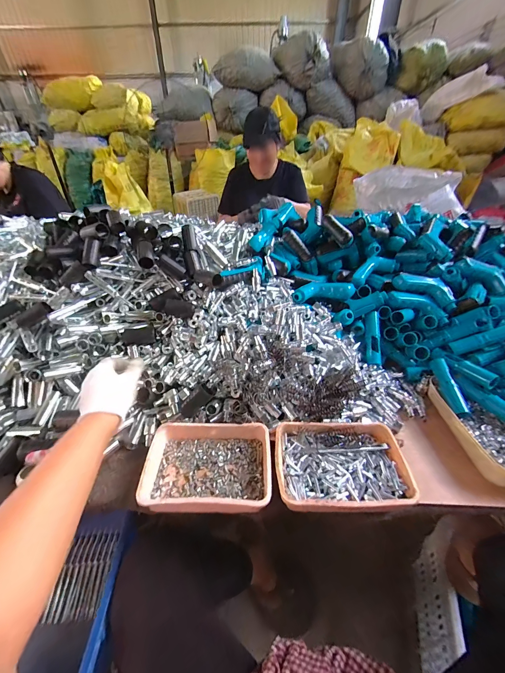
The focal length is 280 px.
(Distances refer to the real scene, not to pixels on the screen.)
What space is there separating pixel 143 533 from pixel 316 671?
0.333 meters

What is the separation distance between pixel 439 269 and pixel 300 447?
551mm

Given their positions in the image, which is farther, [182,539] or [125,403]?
[182,539]

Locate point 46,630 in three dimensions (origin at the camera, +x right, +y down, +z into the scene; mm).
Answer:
(-375, 536, 504)

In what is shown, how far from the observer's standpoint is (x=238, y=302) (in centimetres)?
61.2

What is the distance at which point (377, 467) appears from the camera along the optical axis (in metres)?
0.445

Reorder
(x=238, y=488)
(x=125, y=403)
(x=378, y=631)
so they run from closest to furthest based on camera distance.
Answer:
(x=125, y=403) < (x=238, y=488) < (x=378, y=631)

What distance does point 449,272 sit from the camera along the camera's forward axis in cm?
65.4

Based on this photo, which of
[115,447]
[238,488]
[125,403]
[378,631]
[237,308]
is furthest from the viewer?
[378,631]

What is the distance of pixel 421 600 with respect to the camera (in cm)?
71.0

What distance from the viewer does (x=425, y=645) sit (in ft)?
2.106

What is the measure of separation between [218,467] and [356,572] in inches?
28.83

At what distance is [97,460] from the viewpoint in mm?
336

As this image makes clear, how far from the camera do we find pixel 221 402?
557mm

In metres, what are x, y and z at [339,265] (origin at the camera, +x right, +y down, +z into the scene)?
(0.233, -0.191, 0.739)

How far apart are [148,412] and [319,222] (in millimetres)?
646

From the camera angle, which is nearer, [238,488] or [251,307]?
[238,488]

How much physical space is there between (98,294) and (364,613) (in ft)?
3.754

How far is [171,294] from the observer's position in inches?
24.03

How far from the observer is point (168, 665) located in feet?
1.389

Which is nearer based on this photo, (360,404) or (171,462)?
(171,462)

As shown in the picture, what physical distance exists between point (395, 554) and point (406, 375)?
62.5 centimetres

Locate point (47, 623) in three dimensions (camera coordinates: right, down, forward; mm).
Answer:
(-385, 540, 520)
